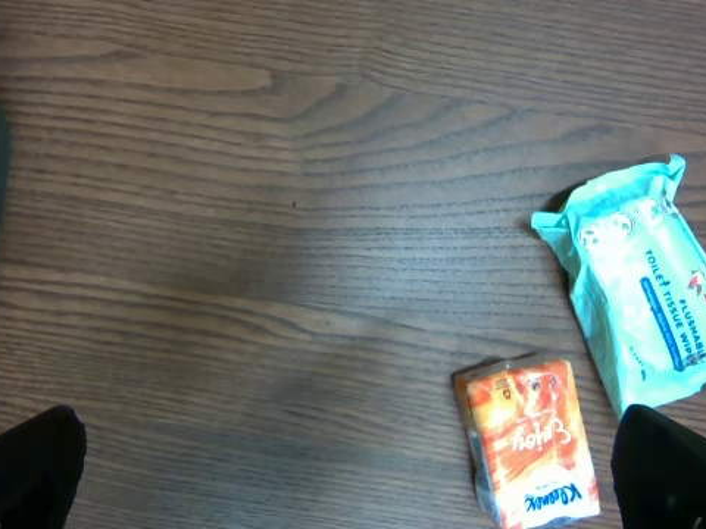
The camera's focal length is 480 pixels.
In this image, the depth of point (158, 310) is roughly 24.8 cm.
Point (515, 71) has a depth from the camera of 26.0 cm.
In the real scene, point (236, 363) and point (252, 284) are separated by 4.3 cm, point to point.
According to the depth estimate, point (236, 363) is 24.9 cm from the camera.
